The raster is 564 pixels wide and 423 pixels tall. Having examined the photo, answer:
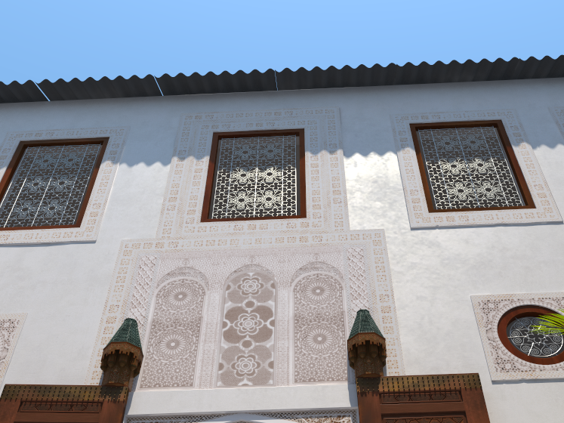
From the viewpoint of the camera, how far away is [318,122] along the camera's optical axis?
15.8ft

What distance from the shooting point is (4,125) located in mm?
5060

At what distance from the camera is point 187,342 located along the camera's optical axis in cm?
334

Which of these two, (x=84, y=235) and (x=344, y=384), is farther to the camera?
(x=84, y=235)

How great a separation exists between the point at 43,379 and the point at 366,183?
224 centimetres

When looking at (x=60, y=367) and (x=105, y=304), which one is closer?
(x=60, y=367)

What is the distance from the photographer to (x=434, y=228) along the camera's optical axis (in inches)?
153

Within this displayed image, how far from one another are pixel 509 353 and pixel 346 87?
2.67m

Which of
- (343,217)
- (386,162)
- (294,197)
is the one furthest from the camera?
(294,197)

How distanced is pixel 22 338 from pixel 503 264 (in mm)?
2619

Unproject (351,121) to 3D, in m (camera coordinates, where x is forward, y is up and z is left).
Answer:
(4.81, 0.63, -0.50)

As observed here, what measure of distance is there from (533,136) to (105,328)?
306cm

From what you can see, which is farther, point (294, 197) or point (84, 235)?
point (294, 197)

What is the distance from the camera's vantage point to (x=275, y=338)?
131 inches

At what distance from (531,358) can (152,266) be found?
2109 mm

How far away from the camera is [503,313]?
11.0 ft

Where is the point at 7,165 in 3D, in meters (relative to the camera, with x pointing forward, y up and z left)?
(4.65, 0.30, 1.87)

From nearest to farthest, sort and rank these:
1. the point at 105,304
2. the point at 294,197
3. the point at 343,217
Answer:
the point at 105,304 → the point at 343,217 → the point at 294,197

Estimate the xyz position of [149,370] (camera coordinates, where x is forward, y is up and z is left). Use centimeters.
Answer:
(323, -78, 65)

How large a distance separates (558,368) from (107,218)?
2.73 metres

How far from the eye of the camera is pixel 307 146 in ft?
15.1

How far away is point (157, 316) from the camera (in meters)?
3.49

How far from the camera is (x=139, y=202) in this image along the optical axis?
4.26 m
